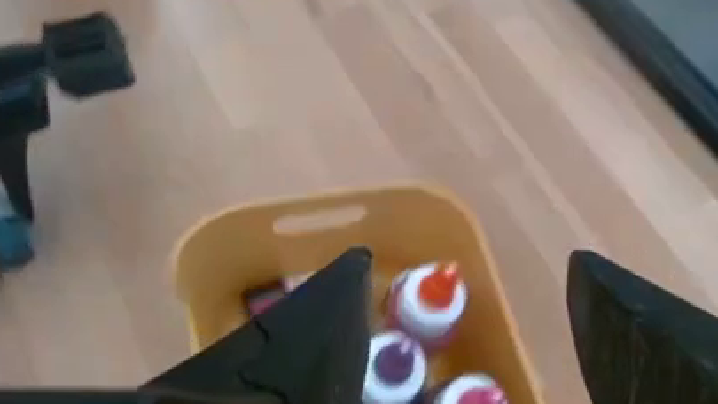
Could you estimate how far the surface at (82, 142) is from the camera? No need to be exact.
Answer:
15 inches
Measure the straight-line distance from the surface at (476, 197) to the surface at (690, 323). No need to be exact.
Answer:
12 inches
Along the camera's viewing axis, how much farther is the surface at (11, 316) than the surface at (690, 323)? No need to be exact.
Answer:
9 inches
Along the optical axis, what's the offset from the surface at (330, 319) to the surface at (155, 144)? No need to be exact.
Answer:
12 inches
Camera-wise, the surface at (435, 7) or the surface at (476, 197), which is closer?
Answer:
The surface at (476, 197)
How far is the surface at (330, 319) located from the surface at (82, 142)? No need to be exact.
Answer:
13 inches
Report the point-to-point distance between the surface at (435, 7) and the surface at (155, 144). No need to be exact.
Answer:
10 inches
